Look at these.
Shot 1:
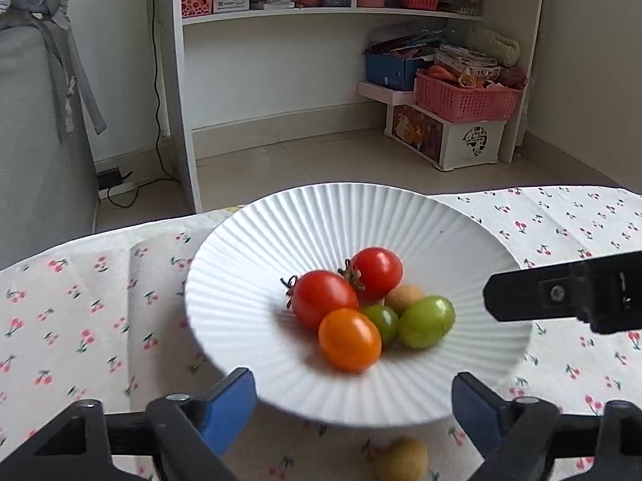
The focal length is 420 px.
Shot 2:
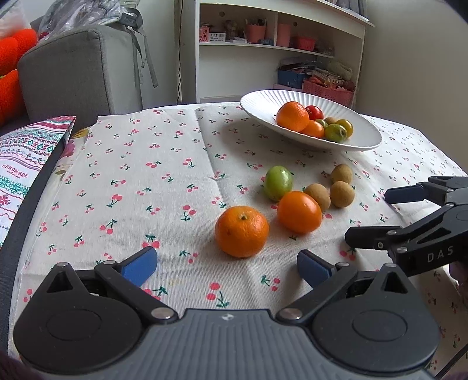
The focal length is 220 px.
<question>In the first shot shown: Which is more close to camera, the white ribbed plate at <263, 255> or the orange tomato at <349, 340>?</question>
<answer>the orange tomato</answer>
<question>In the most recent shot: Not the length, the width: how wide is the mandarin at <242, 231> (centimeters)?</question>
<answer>approximately 3.6 cm</answer>
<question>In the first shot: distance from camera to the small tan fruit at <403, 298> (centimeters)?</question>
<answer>approximately 25.9 cm</answer>
